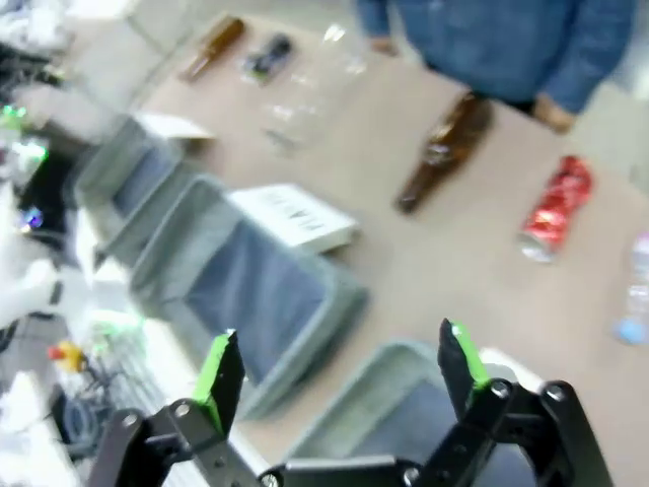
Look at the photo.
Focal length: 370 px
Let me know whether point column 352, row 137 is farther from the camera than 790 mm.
no
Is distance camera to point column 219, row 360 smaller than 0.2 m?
yes
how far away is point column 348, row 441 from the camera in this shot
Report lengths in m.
0.392
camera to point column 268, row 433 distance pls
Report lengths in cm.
43.4
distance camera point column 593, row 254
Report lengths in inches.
14.3
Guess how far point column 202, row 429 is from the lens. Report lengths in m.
0.088
